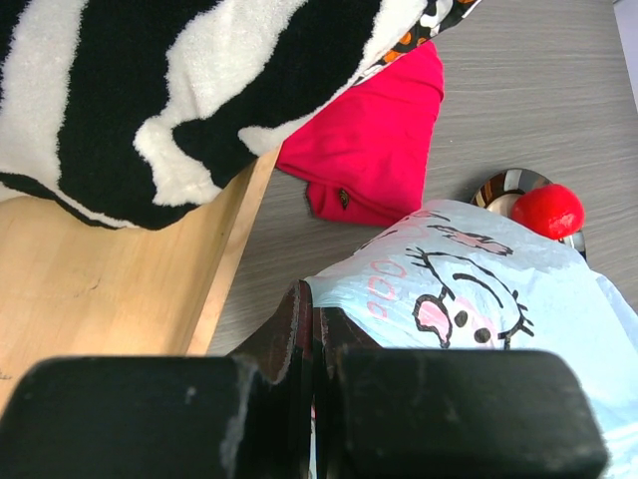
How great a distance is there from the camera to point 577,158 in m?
0.593

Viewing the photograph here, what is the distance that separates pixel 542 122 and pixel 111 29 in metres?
0.600

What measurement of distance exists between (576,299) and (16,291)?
392 mm

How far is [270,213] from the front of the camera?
0.402m

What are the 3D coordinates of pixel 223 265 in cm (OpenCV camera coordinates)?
(-8.1, 2.0, 32.9)

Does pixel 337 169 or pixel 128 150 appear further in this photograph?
pixel 337 169

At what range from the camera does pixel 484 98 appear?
53.1 centimetres

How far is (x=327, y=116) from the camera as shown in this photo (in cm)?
41.8

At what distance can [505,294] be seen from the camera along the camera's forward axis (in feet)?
0.568

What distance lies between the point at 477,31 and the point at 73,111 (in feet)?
1.803

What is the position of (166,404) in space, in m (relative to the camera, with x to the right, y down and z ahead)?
(-0.012, 0.013, 0.031)

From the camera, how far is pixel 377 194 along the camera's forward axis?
0.432m

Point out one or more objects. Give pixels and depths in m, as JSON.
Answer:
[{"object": "striped fabric", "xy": [199, 90], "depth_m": 0.191}]

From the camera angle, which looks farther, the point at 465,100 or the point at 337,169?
the point at 465,100

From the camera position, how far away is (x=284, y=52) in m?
0.187

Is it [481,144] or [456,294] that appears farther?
[481,144]

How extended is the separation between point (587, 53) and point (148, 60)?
0.728 metres

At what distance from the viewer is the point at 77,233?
0.330 m
